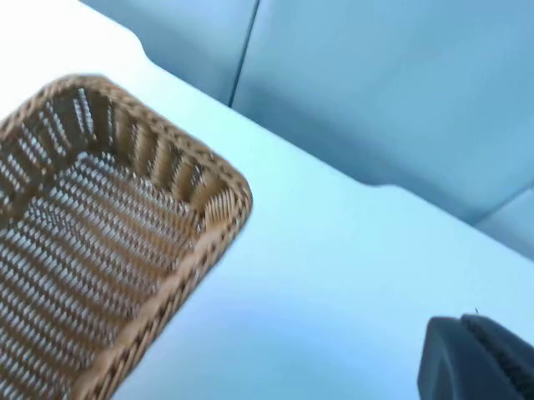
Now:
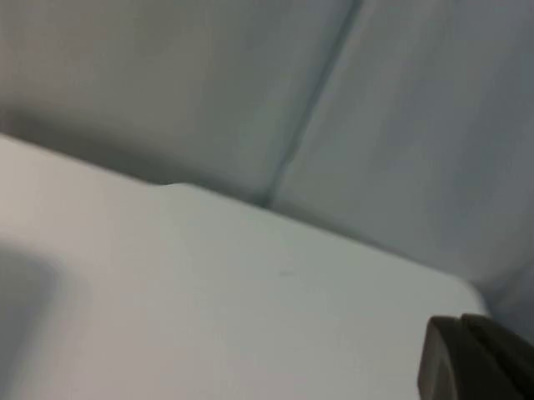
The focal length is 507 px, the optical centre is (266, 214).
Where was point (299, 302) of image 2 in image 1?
hidden
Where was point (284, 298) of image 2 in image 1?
hidden
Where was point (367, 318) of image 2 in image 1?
hidden
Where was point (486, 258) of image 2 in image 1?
out of view
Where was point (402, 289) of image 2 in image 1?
out of view
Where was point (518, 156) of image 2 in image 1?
out of view
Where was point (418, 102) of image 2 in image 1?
out of view
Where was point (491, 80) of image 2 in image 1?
out of view
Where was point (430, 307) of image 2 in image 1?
out of view
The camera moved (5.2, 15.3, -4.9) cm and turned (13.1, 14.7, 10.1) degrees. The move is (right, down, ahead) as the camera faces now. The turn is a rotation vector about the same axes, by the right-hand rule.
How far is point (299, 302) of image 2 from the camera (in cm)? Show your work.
Match in image 1: hidden, so can't triangulate
Depth ≈ 64.3 cm
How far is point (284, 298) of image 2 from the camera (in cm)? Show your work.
Match in image 1: hidden, so can't triangulate
Depth ≈ 63.8 cm
